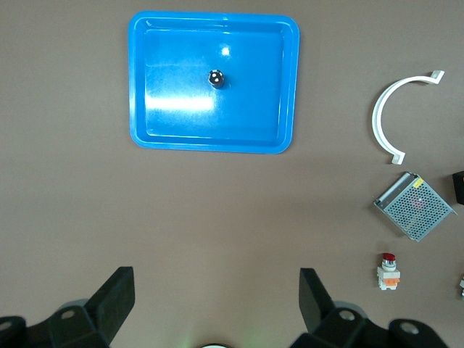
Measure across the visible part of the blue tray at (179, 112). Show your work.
Physical span ≈ 33.4 cm
Opposite edges: (129, 79), (295, 85)
Span in pixels = √((295 − 129)² + (85 − 79)²) = 166 px
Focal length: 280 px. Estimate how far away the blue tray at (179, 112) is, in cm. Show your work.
Distance from the camera = focal length × physical span / span in pixels = 280 × 33.4 / 166 = 56.3 cm
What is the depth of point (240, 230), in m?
0.639
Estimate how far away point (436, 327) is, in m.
0.674
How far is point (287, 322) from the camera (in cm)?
68.1
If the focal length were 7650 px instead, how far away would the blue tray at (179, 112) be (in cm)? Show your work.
Distance from the camera = focal length × physical span / span in pixels = 7650 × 33.4 / 166 = 1539.2 cm
